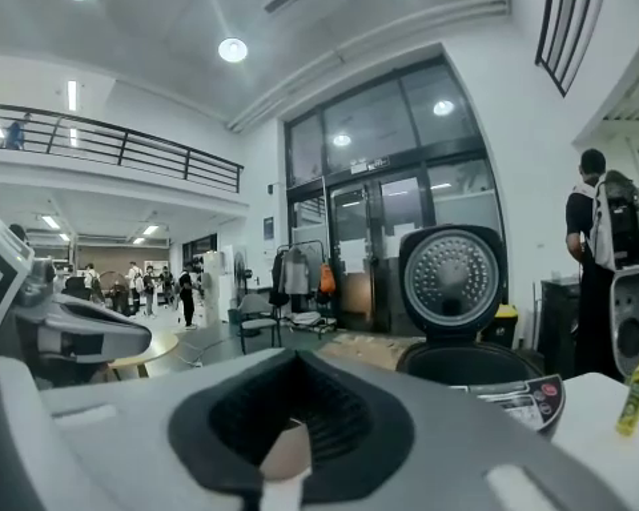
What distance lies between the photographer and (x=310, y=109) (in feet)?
12.201

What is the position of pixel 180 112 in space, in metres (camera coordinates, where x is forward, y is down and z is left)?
(3.109, -3.077, 2.898)

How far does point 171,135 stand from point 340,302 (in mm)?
4585

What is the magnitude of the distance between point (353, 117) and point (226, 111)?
3.065m

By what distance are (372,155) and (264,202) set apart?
7.418ft

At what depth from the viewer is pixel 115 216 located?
3.070 metres

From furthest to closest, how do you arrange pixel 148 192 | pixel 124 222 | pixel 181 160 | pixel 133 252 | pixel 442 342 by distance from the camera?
pixel 133 252, pixel 124 222, pixel 181 160, pixel 148 192, pixel 442 342

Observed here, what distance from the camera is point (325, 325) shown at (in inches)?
123.46

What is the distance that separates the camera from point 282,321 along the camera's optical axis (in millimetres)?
3663

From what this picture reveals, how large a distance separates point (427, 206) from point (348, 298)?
186.1 cm

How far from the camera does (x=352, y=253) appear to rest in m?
3.268

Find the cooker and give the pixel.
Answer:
(482,369)

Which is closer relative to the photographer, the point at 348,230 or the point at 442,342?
the point at 442,342

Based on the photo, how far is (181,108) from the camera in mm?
3128

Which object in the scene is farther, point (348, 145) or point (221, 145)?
point (221, 145)

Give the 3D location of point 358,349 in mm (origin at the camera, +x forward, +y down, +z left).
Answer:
(2441, 1199, -516)

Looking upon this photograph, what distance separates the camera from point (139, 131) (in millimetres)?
2427

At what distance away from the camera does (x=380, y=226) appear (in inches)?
118.52
